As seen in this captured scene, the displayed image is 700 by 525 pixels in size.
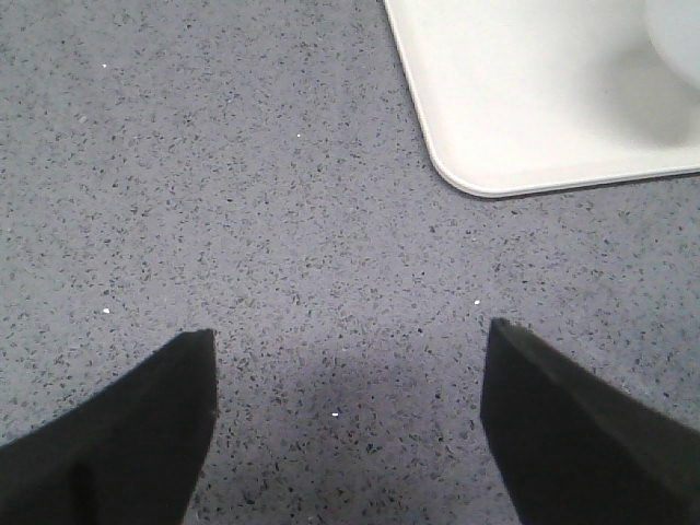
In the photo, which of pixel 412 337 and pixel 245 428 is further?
pixel 412 337

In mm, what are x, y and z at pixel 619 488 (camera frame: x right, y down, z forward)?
(35, 33, 72)

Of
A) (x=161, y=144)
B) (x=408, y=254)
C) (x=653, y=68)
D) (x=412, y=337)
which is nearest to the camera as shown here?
(x=412, y=337)

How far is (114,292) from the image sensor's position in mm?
271

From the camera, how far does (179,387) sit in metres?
0.097

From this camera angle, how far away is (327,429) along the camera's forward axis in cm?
24.8

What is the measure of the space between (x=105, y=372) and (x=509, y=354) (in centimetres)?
21.1

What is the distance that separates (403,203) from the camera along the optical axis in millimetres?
307

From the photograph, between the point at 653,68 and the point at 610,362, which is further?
the point at 653,68

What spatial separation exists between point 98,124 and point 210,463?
0.203 meters

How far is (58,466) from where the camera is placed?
6.6 cm

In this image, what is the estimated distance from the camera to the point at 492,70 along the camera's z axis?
14.05 inches

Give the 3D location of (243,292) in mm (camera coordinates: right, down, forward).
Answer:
(-55, 27, 276)

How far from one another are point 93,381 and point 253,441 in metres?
0.079

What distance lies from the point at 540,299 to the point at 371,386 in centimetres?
10.2

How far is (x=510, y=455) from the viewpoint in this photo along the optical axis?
10.4 cm

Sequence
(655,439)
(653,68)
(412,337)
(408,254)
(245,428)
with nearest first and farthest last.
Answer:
(655,439) → (245,428) → (412,337) → (408,254) → (653,68)

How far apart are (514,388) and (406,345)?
0.168 m

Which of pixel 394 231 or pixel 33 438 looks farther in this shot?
pixel 394 231

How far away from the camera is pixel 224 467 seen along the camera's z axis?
0.238 m

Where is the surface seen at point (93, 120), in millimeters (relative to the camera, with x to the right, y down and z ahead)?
(-151, -70, 318)

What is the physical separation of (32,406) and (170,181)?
0.426 ft

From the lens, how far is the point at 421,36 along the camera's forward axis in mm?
367
